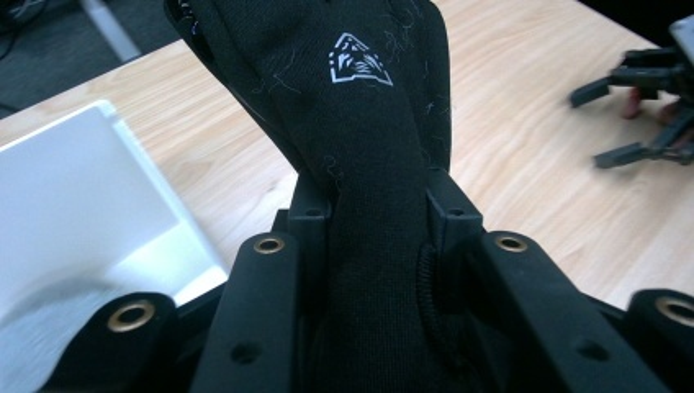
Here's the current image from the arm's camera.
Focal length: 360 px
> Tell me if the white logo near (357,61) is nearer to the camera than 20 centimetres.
yes
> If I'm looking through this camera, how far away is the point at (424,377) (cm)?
I'd estimate 7.5 centimetres.
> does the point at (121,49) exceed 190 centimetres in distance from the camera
no
